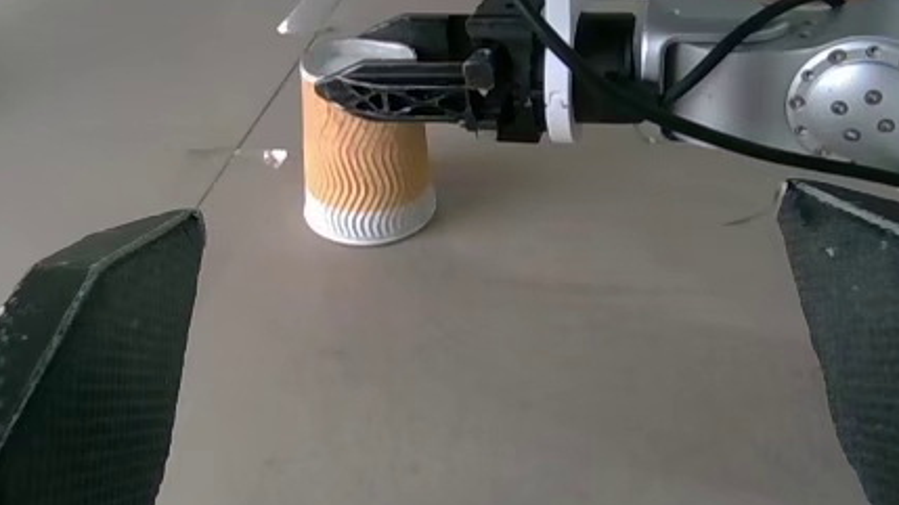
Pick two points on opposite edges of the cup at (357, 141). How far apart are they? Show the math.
True span: about 5.8 cm
Edges: (304, 143), (426, 140)
Span in the image = sqrt((426 - 304)^2 + (143 - 140)^2) = 122 px
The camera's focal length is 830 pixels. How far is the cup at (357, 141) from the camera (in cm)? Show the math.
Distance = focal length * true span / span in the image = 830 * 5.8 / 122 = 39.5 cm
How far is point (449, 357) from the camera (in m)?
0.349
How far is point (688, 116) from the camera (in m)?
0.313
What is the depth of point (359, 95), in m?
0.359
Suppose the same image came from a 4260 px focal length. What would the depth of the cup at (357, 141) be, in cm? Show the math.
Distance = focal length * true span / span in the image = 4260 * 5.8 / 122 = 202.5 cm
